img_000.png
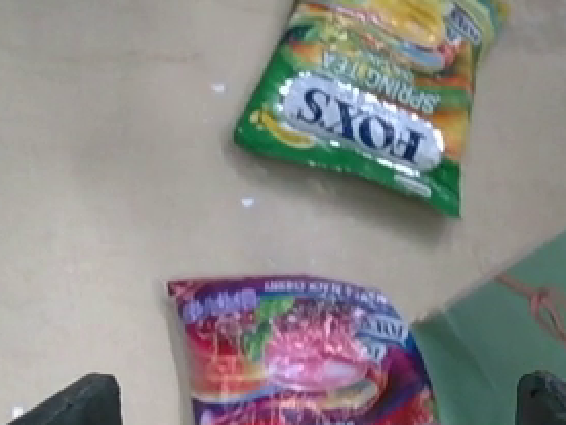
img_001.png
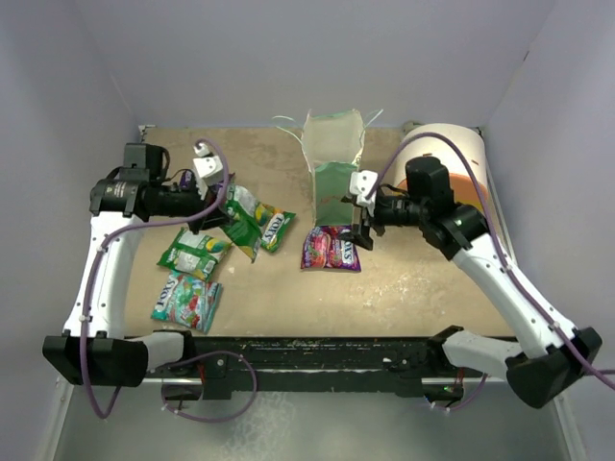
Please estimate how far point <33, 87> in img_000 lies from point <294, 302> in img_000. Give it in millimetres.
188
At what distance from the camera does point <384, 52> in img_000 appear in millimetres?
475
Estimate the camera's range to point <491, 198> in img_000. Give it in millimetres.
493
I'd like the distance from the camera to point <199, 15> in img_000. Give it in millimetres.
494
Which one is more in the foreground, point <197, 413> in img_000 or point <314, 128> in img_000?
point <197, 413> in img_000
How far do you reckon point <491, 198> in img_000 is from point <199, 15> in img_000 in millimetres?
206
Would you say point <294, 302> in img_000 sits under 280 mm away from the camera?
No
